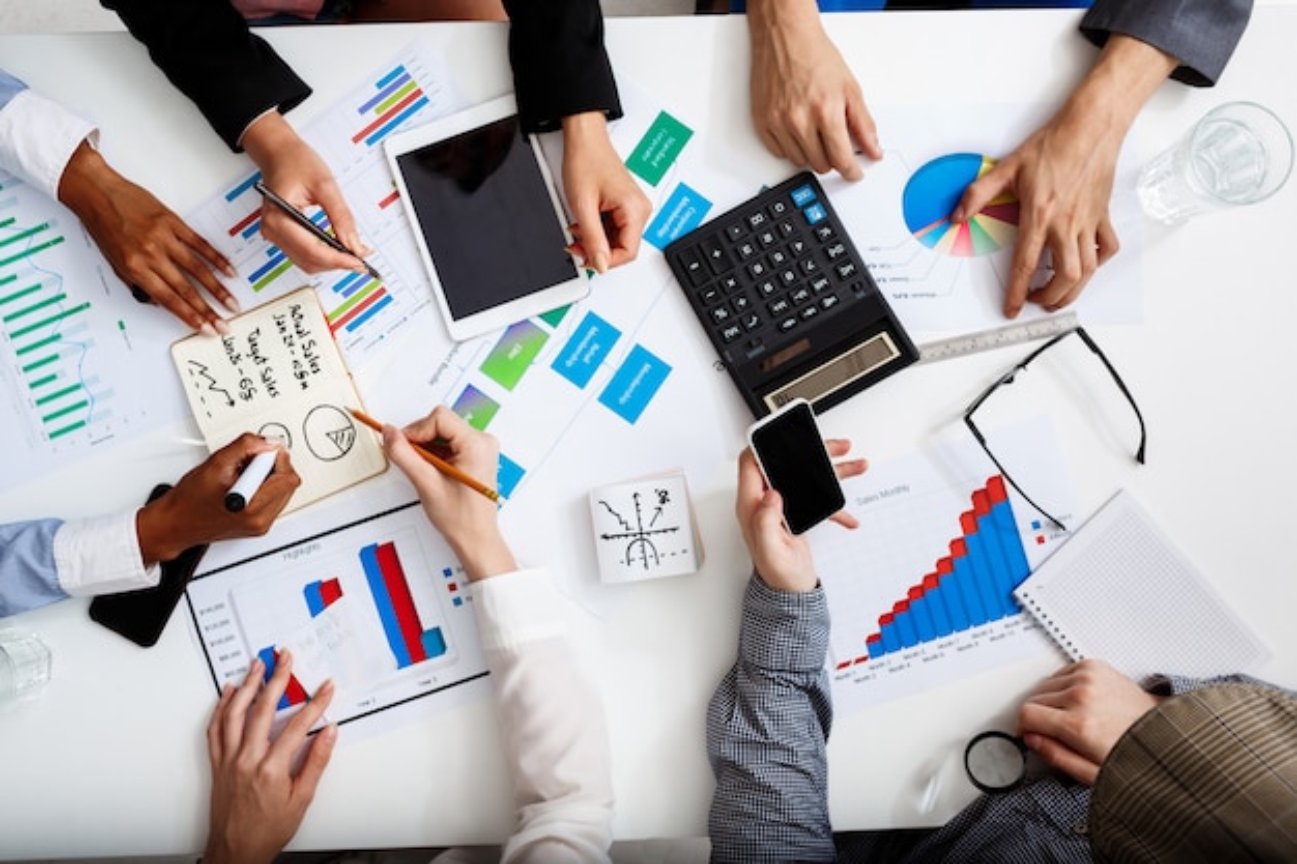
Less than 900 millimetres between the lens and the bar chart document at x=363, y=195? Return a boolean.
false
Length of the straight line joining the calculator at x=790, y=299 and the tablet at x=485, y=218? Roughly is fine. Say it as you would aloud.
two hundred ninety-two millimetres
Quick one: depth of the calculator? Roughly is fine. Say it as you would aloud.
one thousand eighty-five millimetres
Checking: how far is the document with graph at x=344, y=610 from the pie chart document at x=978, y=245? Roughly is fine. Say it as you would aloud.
six hundred seventy-nine millimetres
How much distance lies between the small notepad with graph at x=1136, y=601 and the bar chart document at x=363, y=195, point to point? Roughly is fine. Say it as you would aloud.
eight hundred nine millimetres
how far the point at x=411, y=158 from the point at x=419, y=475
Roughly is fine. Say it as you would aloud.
three hundred three millimetres
